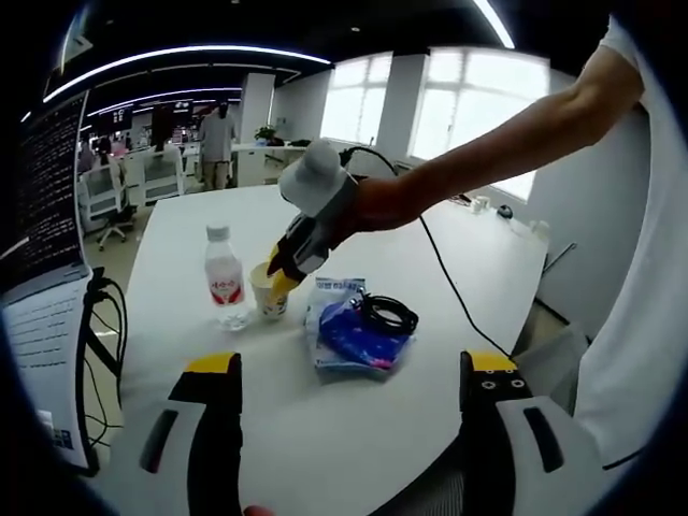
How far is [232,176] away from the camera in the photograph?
8.878 feet

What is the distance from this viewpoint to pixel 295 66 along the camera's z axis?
3.76 meters

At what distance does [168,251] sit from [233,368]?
1.878 feet

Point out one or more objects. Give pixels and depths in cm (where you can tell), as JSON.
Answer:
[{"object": "water bottle", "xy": [224, 277]}, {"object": "blue-and-white packet", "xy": [346, 328], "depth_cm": 34.9}, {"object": "laptop", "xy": [48, 290]}, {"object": "coiled black cable", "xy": [387, 314]}, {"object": "paper cup", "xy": [264, 290], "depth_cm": 31.5}, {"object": "white table", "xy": [355, 430], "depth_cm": 22.4}]

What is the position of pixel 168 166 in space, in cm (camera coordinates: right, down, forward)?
(-185.6, -91.3, 163.4)

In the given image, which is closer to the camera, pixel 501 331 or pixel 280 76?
pixel 501 331

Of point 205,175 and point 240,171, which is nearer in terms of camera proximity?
point 205,175

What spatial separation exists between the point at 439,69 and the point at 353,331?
3299 millimetres

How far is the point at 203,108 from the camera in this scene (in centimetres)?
400.2

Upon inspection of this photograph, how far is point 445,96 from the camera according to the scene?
7.087 ft

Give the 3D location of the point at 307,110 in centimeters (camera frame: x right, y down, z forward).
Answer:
(-95.1, -325.0, 429.4)

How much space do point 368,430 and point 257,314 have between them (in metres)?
0.26

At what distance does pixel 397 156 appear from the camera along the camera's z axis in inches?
114.36

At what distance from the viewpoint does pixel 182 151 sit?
2156 mm

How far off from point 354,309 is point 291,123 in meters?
5.76

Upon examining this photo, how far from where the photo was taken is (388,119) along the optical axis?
9.349ft

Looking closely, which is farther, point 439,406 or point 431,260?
point 431,260

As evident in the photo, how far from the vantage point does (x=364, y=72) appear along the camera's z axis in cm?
298.5
